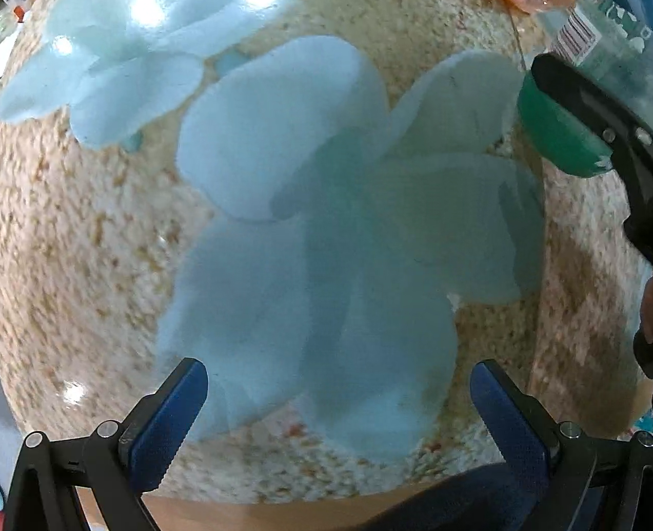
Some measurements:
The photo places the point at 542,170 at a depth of 14.3 cm.
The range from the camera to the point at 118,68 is 10.8 cm.
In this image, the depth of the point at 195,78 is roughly 11.6 cm.
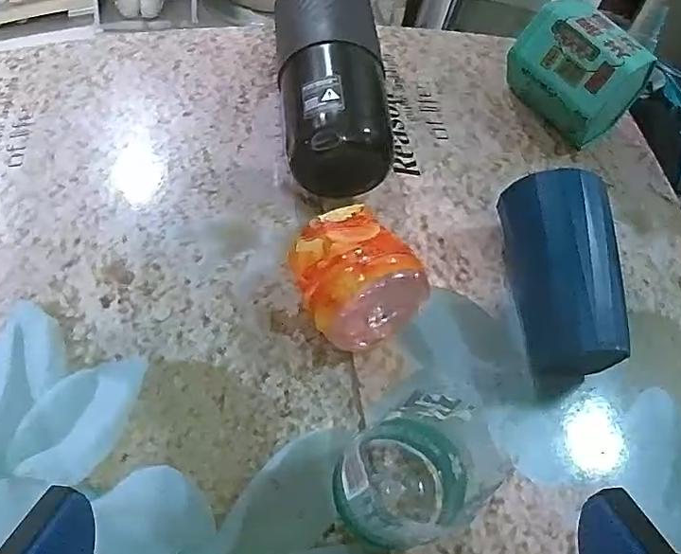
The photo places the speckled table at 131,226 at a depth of 34.9 cm.
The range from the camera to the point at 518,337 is 35.3 cm.
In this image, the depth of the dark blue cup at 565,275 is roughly 31.3 cm.
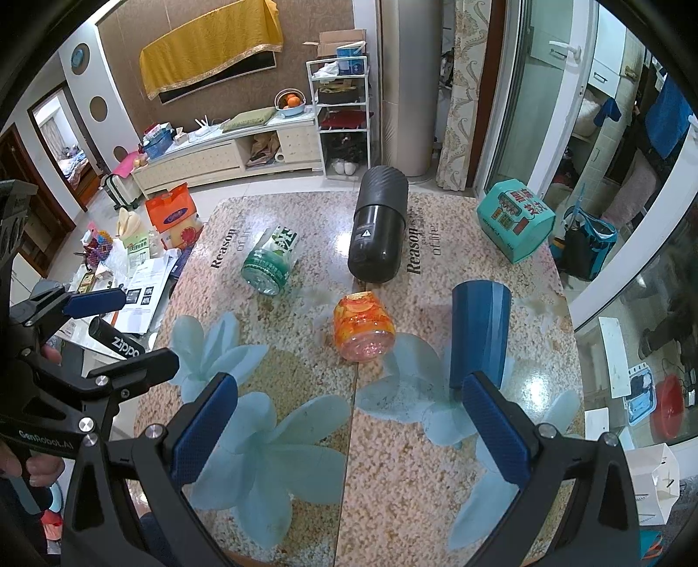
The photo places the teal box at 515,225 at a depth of 30.7 cm.
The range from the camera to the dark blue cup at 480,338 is 24.9 cm.
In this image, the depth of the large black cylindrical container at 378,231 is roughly 31.8 cm.
